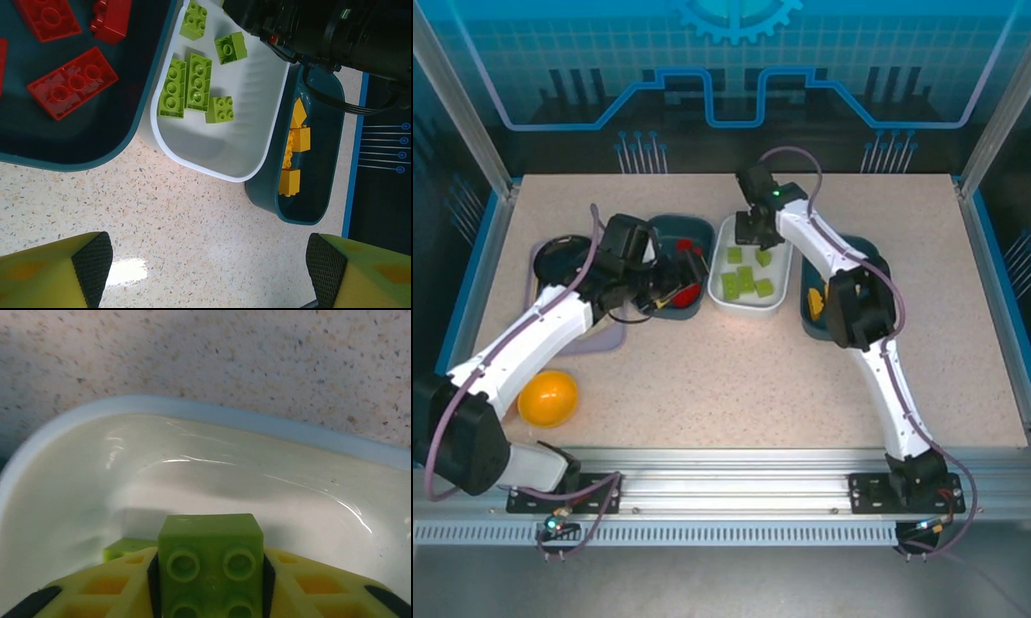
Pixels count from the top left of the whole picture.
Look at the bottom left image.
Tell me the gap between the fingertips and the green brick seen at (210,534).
I estimate 20 millimetres.
